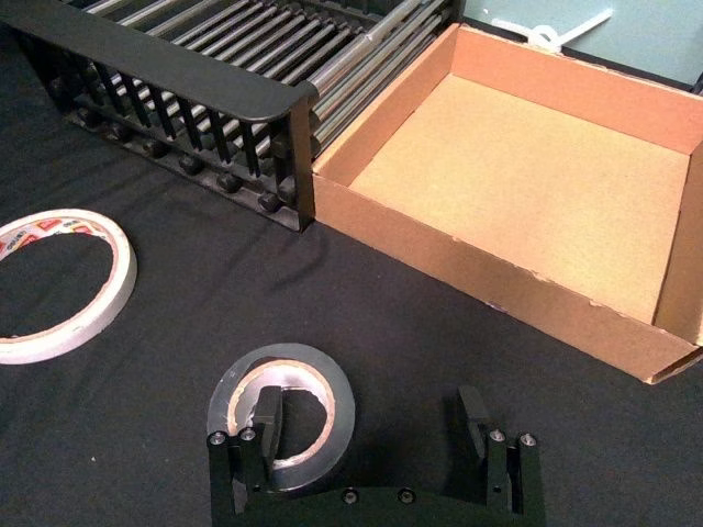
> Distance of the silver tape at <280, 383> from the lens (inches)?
7.8 inches
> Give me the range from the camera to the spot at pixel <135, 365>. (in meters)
0.208 meters
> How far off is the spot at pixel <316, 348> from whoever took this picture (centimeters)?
21.4 centimeters
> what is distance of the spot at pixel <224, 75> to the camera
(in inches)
7.8 inches
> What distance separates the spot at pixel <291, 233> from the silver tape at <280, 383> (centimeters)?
9.5 centimeters
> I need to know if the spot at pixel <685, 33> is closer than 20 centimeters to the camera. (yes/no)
no
